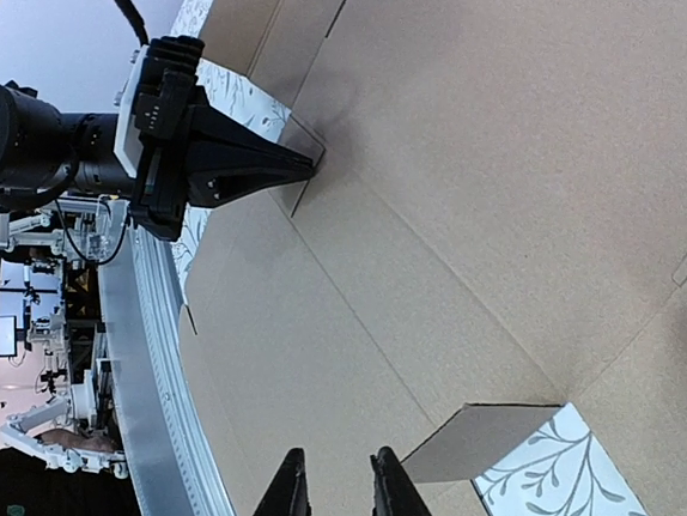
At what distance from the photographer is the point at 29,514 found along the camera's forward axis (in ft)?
2.322

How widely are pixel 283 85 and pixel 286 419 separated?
9.98 inches

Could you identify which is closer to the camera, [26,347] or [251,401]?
[251,401]

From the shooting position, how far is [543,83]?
0.148 m

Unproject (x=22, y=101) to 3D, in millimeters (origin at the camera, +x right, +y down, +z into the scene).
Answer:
(-171, -84, 160)

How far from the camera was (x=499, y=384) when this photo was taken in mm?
160

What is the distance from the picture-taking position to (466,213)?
0.178 m

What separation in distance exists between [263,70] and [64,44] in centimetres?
56.5

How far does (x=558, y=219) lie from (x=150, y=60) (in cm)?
18.0

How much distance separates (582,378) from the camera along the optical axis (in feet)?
0.438

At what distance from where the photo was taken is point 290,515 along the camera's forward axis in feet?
0.209

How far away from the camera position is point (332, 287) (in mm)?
246

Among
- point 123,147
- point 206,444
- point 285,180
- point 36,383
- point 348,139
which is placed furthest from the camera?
point 36,383

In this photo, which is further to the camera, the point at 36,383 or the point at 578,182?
the point at 36,383

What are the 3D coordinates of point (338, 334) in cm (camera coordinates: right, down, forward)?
(-0.3, 4.5, 23.9)

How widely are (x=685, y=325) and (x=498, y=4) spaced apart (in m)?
0.162

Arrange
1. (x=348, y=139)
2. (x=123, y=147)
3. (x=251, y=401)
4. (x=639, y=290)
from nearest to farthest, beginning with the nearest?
(x=639, y=290), (x=123, y=147), (x=348, y=139), (x=251, y=401)

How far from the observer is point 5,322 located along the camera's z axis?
2773 millimetres

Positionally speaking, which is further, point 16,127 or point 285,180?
point 285,180

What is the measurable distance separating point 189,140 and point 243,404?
0.218 metres

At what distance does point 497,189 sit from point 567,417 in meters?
0.099

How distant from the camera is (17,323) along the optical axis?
2.827 meters

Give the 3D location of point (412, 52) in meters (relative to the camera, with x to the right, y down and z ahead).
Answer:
(0.038, -0.113, 0.204)
